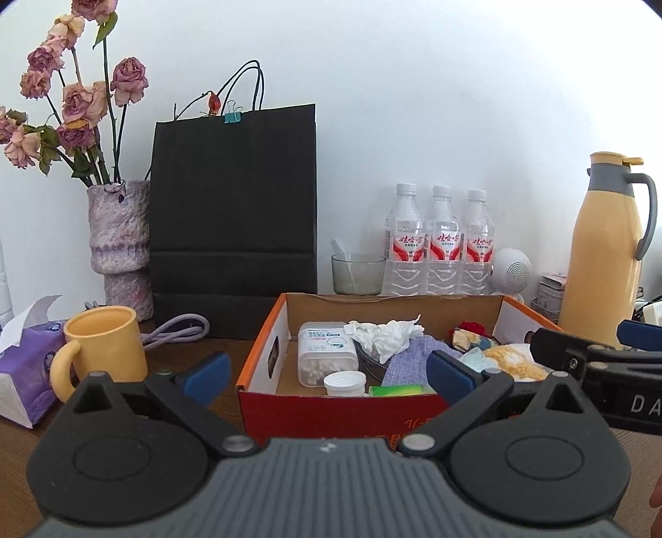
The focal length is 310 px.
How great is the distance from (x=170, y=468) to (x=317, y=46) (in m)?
0.596

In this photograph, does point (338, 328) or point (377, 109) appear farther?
point (377, 109)

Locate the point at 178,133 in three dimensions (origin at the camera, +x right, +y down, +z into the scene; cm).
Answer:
(-22.5, -21.5, 38.3)

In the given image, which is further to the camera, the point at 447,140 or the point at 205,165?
the point at 447,140

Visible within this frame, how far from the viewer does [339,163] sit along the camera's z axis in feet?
1.616

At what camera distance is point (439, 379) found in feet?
0.403

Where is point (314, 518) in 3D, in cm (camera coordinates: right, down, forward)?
(-0.2, 3.9, 3.9)

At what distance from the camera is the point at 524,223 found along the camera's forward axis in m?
0.511

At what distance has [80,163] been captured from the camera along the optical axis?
1.195 ft

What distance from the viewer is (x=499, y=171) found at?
48.9 cm

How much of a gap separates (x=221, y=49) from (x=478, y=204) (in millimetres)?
546

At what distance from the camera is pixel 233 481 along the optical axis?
46 millimetres

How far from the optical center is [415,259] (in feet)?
1.548

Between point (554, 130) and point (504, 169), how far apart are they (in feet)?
0.568

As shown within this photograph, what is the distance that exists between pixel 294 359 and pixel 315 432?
17.9 cm

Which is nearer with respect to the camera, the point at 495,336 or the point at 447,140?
the point at 495,336

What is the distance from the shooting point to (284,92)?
0.461m
